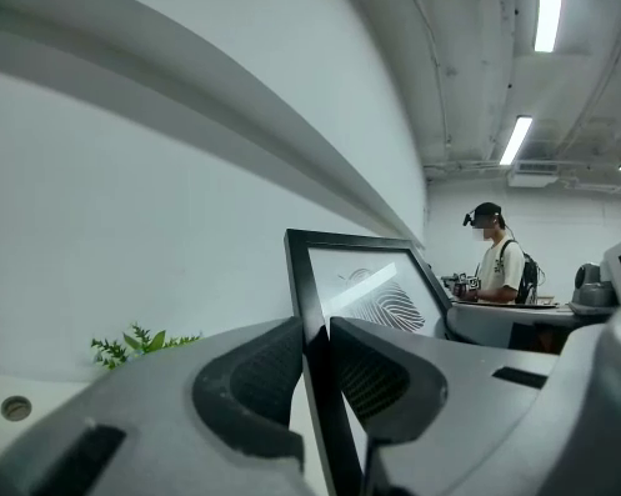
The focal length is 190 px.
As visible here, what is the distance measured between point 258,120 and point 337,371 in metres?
0.62

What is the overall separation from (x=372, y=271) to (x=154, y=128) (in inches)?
20.44

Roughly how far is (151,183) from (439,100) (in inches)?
119.34

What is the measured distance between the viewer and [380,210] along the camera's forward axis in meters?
1.34

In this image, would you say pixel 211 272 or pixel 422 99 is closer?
pixel 211 272

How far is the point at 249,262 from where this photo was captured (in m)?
0.57

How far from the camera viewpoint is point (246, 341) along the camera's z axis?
0.08m

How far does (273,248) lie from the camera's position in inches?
25.39

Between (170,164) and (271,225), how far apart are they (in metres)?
0.36

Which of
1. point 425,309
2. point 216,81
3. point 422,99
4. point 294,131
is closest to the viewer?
point 425,309

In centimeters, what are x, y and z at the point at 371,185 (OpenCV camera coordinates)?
(31.6, -31.8, 90.6)

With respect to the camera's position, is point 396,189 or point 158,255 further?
point 396,189

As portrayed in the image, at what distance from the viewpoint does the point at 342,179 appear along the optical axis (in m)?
0.87

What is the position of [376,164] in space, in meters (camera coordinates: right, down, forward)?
(0.374, -0.466, 0.958)

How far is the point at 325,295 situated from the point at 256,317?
1.824ft

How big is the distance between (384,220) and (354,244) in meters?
1.63

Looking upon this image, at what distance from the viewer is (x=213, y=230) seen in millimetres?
468

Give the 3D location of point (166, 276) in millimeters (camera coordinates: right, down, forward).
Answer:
(-336, 75, 385)

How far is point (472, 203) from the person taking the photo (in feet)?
11.03

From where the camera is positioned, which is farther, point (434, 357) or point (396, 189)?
point (396, 189)

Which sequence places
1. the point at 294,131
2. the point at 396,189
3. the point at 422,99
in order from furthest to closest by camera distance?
the point at 422,99
the point at 396,189
the point at 294,131

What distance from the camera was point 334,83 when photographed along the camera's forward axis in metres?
0.57

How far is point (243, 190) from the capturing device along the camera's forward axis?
1.720 ft
